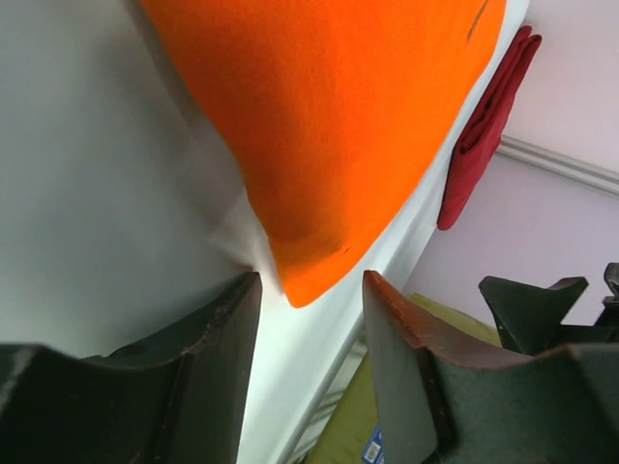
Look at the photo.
the depth at the spot at (264,376) (centimeters)? No need to be exact. Tell me briefly.
About 22 centimeters from the camera.
Please compare the spot at (545,27) and the spot at (136,87) and say which is nearer to the camera. Answer in a sentence.
The spot at (136,87) is nearer.
Where along the depth axis is the spot at (545,177), counting from the camera (centimeters)? No need to be exact. Tell me briefly.
Approximately 70 centimeters.
Let me know the depth of the spot at (597,382). (Unit: centimeters) No need to be exact. Tell me briefly.
Approximately 3 centimeters.
Say whether the spot at (251,382) sits closer to the lens than the spot at (174,413) does. Reply YES or NO.
NO
Tell me how far it is between the spot at (136,87) and the spot at (251,382). (Unit: centimeters) No need to be exact. Tell me briefly.
17 centimeters or so.
